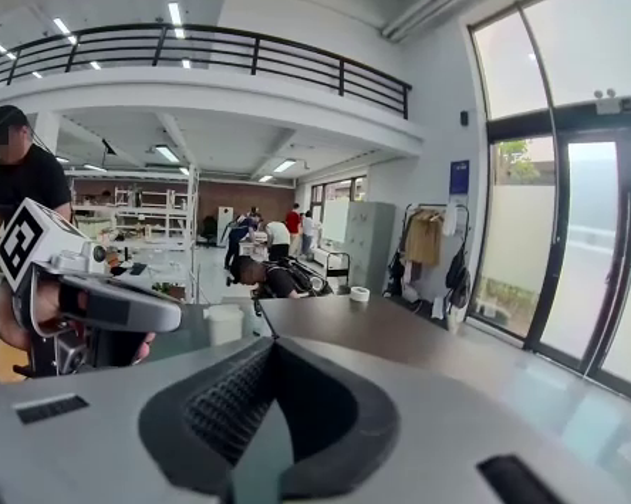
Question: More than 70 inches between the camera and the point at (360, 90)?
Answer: yes

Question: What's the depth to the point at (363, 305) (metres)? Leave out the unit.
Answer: 1.23

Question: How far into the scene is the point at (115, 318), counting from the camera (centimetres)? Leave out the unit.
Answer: 11

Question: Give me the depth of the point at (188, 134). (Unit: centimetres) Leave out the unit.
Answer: 318

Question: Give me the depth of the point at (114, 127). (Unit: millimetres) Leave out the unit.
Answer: 2426

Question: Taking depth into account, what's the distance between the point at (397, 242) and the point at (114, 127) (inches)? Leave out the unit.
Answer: 219

